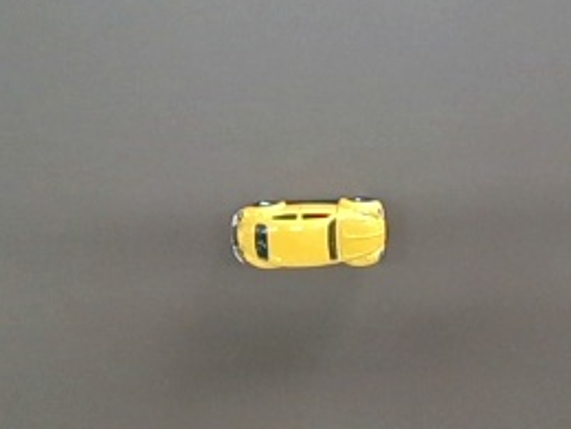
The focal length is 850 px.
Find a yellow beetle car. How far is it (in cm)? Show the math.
Location: (273, 232)
Endpoints: (234, 236), (385, 230)
Span in the image = √((385 − 234)² + (236 − 230)²) = 151 px
Real span ≈ 10.7 cm
Depth = focal length × real span / span in the image = 850 × 10.7 / 151 = 60.2 cm
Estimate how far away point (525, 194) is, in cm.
61.9
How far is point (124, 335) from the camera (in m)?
0.645
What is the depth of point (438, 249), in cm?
62.9
